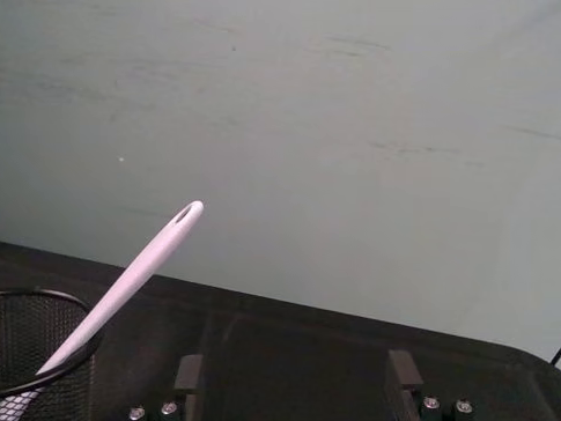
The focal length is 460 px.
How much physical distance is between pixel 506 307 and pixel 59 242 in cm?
83.8

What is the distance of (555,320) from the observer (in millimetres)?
821

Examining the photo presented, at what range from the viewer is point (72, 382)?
0.693 ft

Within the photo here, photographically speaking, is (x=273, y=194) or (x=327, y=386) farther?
(x=273, y=194)

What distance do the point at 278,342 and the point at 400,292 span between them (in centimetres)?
46.0

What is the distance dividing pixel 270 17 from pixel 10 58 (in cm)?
46.2

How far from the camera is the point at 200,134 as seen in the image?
2.538 feet

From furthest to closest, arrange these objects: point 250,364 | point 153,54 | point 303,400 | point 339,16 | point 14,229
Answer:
point 14,229, point 153,54, point 339,16, point 250,364, point 303,400

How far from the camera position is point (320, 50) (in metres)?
0.71

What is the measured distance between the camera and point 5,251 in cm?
49.3

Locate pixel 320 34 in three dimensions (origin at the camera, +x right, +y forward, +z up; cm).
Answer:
(6.3, 70.4, 27.5)

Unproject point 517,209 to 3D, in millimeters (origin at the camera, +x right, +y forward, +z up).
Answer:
(390, 761, 1)

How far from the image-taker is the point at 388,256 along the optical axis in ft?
2.66

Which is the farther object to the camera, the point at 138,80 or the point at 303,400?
the point at 138,80

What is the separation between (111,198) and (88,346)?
654mm

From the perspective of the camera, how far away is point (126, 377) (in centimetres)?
35.6

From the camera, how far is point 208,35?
0.72 meters
